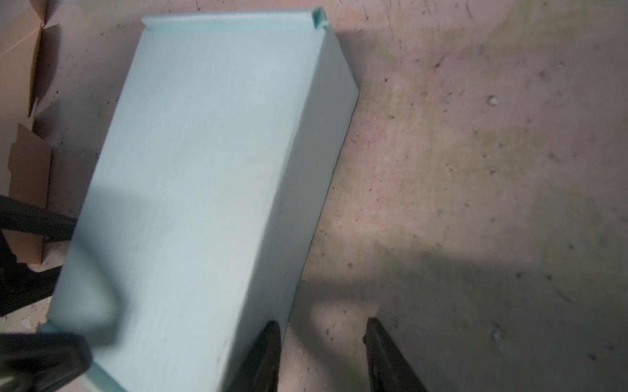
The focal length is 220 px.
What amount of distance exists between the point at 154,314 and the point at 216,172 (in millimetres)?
59

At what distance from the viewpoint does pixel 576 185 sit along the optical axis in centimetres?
8.4

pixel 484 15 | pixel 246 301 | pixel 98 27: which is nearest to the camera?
pixel 246 301

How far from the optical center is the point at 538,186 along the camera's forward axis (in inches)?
3.45

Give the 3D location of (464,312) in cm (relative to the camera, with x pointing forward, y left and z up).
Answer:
(8.9, -5.8, -4.0)

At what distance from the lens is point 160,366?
85 mm

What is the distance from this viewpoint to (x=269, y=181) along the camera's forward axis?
3.29 inches

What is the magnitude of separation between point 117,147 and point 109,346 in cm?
8.8

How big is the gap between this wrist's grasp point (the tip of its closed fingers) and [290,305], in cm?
1.9

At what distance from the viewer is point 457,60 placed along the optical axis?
0.340ft

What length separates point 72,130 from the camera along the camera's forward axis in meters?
0.194

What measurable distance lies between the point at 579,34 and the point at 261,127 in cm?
13.4

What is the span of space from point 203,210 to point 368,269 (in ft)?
0.247

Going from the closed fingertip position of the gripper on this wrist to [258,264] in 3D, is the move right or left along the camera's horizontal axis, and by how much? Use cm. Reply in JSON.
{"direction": "left", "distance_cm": 2.1}

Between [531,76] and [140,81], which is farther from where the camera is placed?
[140,81]

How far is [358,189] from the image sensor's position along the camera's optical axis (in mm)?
109

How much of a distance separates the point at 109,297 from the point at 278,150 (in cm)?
9.8

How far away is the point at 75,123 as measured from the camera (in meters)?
0.194

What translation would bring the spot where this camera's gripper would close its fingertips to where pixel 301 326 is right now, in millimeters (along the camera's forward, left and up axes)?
(13, 8, -5)

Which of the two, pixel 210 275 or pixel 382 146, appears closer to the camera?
pixel 210 275

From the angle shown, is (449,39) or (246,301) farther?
(449,39)

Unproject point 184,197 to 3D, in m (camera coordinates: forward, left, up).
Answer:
(0.095, 0.058, 0.003)

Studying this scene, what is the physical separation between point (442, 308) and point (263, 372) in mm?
72

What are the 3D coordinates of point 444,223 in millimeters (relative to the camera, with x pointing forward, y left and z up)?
(96, -54, -8)

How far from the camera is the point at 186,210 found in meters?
0.094

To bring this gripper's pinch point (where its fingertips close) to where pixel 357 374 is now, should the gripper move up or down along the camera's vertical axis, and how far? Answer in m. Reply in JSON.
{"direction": "down", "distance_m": 0.019}

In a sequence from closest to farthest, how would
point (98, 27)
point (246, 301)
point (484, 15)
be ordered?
point (246, 301) < point (484, 15) < point (98, 27)
